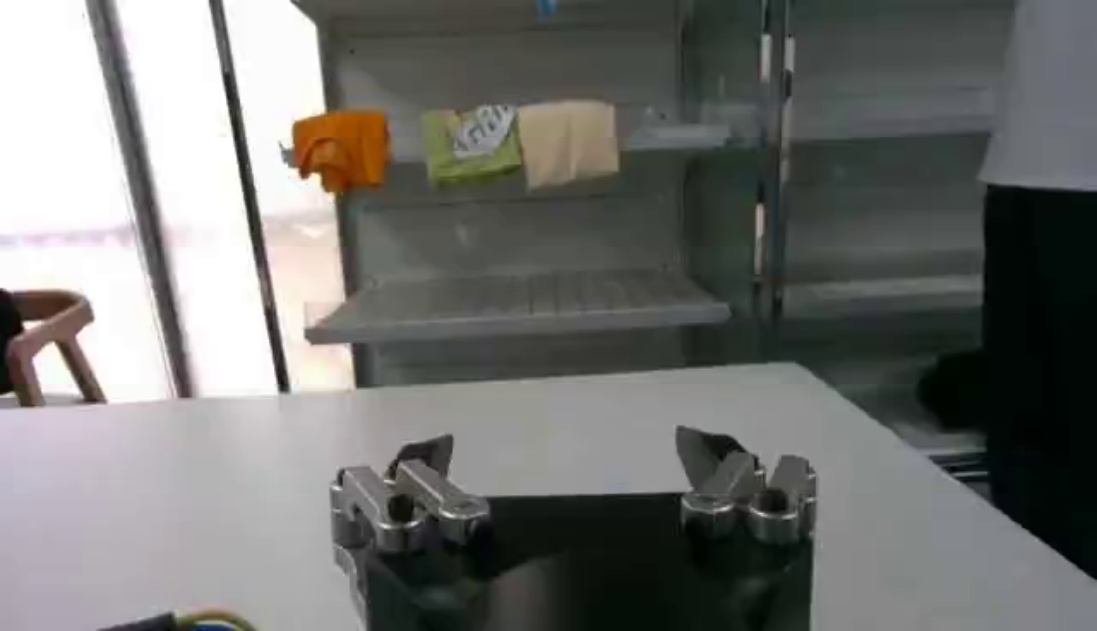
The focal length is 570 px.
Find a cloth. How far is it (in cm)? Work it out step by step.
Pixel: (569, 127)
Endpoints: (523, 148), (615, 135)
Apparent size = sqrt((615 - 523)^2 + (148 - 135)^2) = 93 px
Actual size: about 18.2 cm
Depth = focal length * actual size / apparent size = 570 * 18.2 / 93 = 111.5 cm
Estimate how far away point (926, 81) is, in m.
1.485
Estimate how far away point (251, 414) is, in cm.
61.2
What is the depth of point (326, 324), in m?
1.220
